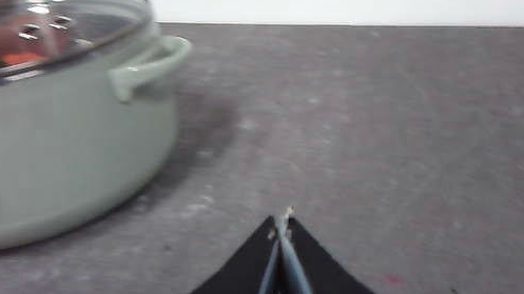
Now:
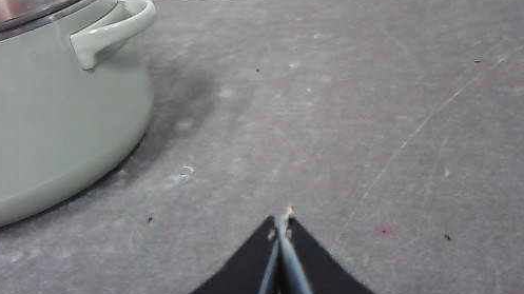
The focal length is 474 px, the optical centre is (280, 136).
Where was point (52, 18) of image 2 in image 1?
[95, 54]
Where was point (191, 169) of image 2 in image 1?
[209, 199]
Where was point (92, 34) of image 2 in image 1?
[132, 70]
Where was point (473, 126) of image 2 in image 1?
[486, 179]
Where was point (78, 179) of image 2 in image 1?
[103, 204]
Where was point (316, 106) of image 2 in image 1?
[333, 146]
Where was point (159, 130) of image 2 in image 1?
[181, 157]
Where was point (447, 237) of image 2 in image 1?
[454, 291]
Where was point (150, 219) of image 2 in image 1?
[167, 248]
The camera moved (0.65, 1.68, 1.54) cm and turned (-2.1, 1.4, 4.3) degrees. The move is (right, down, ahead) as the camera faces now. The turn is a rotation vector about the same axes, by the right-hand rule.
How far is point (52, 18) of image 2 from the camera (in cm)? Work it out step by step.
Match in image 1: (95, 54)
Lens distortion: small
Without the rotation = (95, 54) rotated by (2.1, -1.4, -4.3) degrees = (74, 50)
Shift in y = 50 - 18 = 32 px
Pixels from centre = 50 - 136 = -86 px
Depth = (focal length * move down - pixels from centre * move ahead) / shift = (474 * 1.68 - (-86) * 1.54) / 32 = (796.32 - (-132.44)) / 32 = 928.76 / 32 = 29.0 cm
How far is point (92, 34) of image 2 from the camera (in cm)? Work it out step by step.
Match in image 1: (132, 70)
Lens distortion: small
Without the rotation = (132, 70) rotated by (2.1, -1.4, -4.3) degrees = (113, 64)
Shift in y = 64 - 34 = 30 px
Pixels from centre = 64 - 136 = -72 px
Depth = (focal length * move down - pixels from centre * move ahead) / shift = (474 * 1.68 - (-72) * 1.54) / 30 = (796.32 - (-110.88)) / 30 = 907.2 / 30 = 30.2 cm
